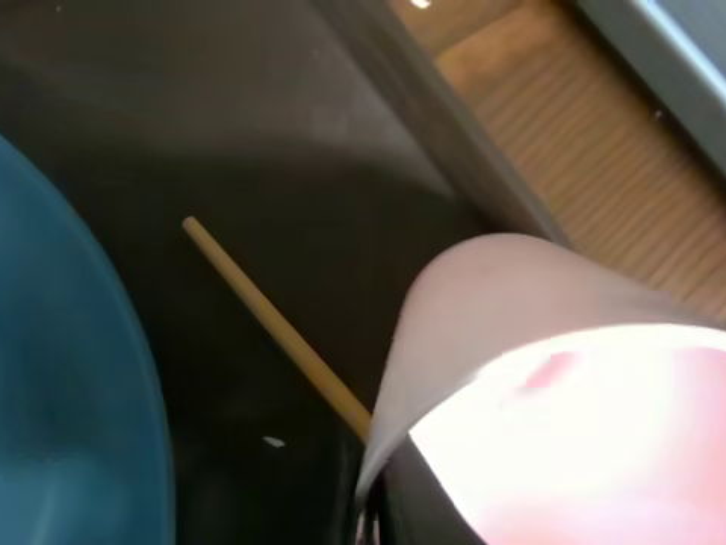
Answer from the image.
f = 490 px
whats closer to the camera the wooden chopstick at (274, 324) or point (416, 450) Point (416, 450)
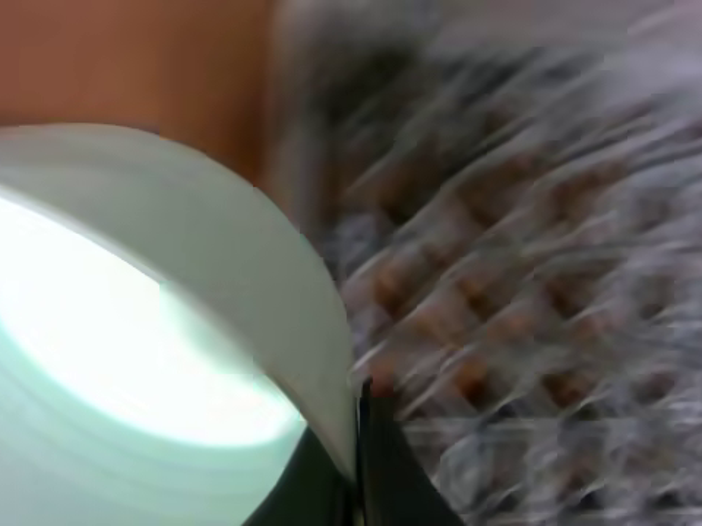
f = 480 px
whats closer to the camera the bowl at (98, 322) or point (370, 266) The bowl at (98, 322)
